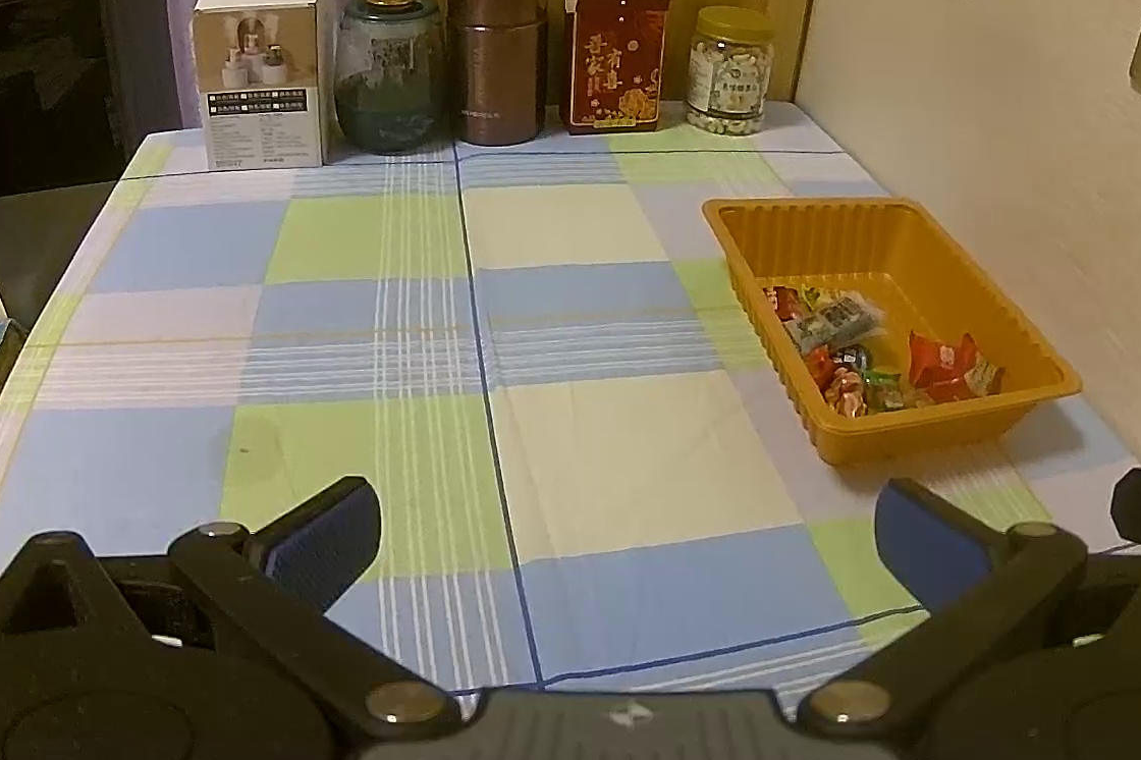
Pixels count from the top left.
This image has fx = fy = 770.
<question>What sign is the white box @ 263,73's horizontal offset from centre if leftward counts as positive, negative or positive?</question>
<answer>Positive</answer>
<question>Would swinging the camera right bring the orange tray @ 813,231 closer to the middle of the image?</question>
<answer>Yes</answer>
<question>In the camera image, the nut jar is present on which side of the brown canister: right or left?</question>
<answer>Right</answer>
